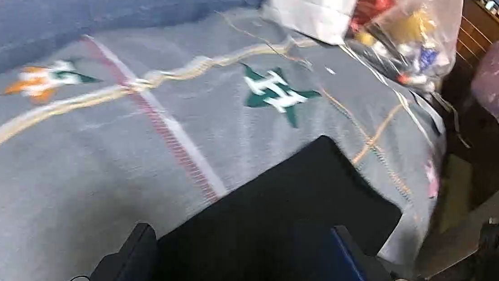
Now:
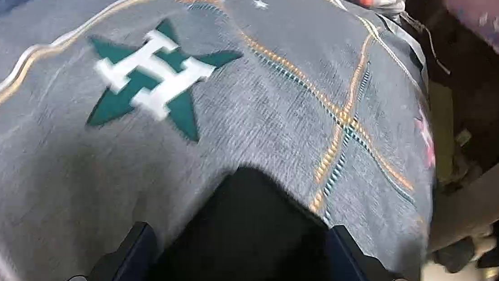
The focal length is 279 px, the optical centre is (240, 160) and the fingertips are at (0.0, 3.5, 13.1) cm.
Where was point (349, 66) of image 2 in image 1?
[380, 118]
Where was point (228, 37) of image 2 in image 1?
[313, 85]
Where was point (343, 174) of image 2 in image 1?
[366, 168]
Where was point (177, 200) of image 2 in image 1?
[290, 146]
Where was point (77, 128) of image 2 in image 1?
[239, 103]
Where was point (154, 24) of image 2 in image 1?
[273, 68]
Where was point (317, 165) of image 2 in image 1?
[353, 158]
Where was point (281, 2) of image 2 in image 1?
[343, 71]
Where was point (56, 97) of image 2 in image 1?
[225, 86]
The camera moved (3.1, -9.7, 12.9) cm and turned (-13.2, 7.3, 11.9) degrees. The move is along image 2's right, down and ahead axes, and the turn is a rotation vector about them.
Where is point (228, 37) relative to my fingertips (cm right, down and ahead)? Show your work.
Match in image 1: (313, 85)
Lens distortion: small
Corrected for the turn = (313, 85) rotated by (13.2, -7.3, -11.9) degrees = (256, 2)
Shift in y = 2 - 37 = -35 px
Pixels from centre = 2 - 160 = -158 px
Depth = (focal length × move down - pixels from centre × move ahead) / shift = (279 × (-9.7) - (-158) × 12.9) / (-35) = (-2706.3 - (-2038.2)) / (-35) = -668.1 / (-35) = 19.1 cm
Right of the camera ≈ -0.8 cm
Down from the camera ≈ -9.1 cm
From the fingertips = (right, down, depth) - fingertips = (-0.8, -9.1, 19.1) - (0.0, 3.5, 13.1) = (-0.8, -12.6, 6.0) cm
Between the fingers? no
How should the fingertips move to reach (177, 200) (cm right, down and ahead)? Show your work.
Match in image 1: (290, 146)
Lens distortion: small
Corrected for the turn = (290, 146) rotated by (13.2, -7.3, -11.9) degrees = (245, 74)
Shift in y = 74 - 200 = -126 px
Pixels from centre = 74 - 160 = -86 px
Depth = (focal length × move down - pixels from centre × move ahead) / shift = (279 × (-9.7) - (-86) × 12.9) / (-126) = (-2706.3 - (-1109.4)) / (-126) = -1596.9 / (-126) = 12.7 cm
Right of the camera = (x - centre x) × depth / focal length = (177 - 240) × 12.7 / 279 = -2.9 cm
Down from the camera = (y - centre y) × depth / focal length = (200 - 160) × 12.7 / 279 = 1.8 cm
From the fingertips = (right, down, depth) - fingertips = (-2.9, 1.8, 12.7) - (0.0, 3.5, 13.1) = (-2.9, -1.7, -0.4) cm
Between the fingers? maybe
